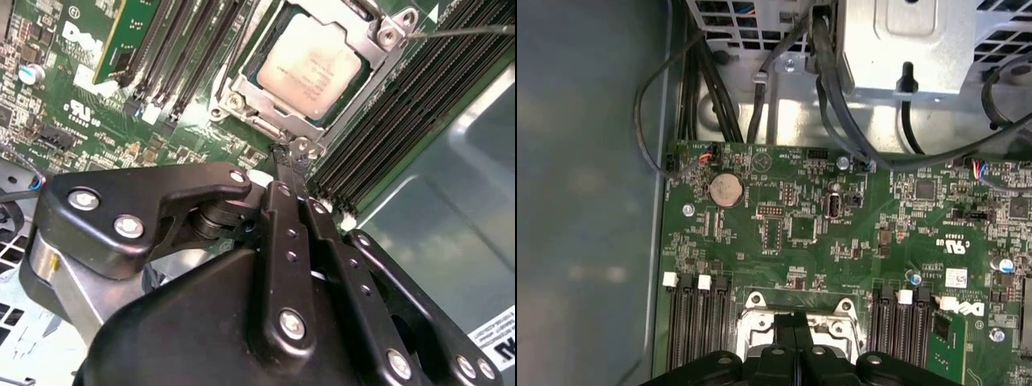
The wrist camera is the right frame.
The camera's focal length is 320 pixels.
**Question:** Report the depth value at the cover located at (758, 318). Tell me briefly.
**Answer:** Depth: 0.191 meters.

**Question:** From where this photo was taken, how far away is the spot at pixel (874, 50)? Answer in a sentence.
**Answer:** It's about 0.117 meters away.

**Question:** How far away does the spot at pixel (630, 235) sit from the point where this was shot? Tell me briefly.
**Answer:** Approximately 0.166 meters.

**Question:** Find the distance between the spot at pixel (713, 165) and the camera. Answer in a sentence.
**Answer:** It's roughly 0.202 meters from the lens.

